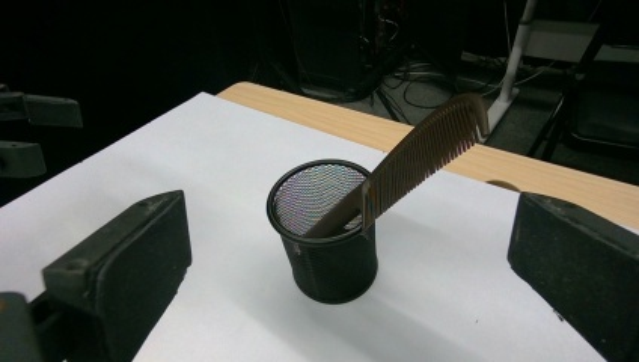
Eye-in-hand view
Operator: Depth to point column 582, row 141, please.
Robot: 781 mm
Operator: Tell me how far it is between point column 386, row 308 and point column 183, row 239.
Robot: 243 mm
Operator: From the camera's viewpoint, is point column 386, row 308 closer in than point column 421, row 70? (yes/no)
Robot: Yes
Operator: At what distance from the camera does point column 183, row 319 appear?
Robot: 302 mm
